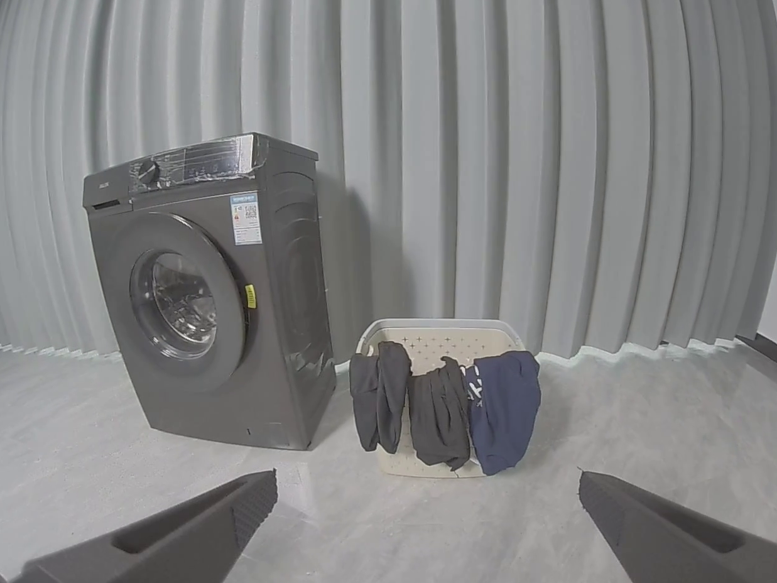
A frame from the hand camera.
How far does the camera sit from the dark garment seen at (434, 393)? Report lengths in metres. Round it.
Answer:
0.65 m
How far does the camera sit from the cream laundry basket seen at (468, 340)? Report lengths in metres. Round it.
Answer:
0.90 m
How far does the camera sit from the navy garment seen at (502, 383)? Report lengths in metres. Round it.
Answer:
0.63 m
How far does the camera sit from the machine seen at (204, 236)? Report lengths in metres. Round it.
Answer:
0.61 m
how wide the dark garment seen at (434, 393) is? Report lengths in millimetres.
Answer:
118 mm
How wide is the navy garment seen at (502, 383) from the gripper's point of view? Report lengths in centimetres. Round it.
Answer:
14 cm
